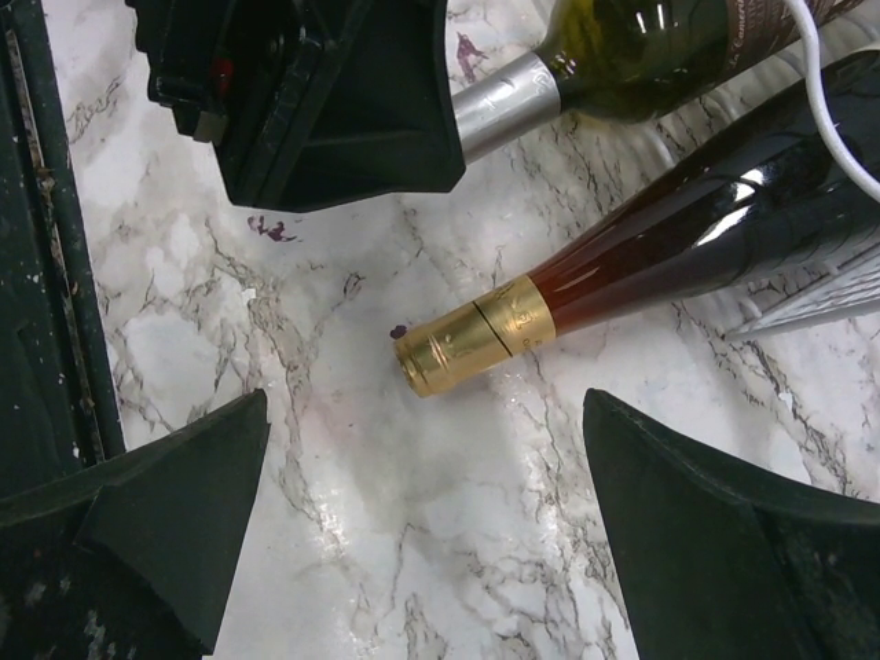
Prompt: From the camera's view, does the wine bottle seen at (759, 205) sit to the right or to the left of the gold cap seen at (509, 322)?
Response: Right

Prompt: Given the gold cap seen at (509, 322), is the wine bottle down or up from it in the picture?
Response: Up

Prompt: Is the gold cap seen at (509, 322) less than 60 mm in width?
Response: Yes

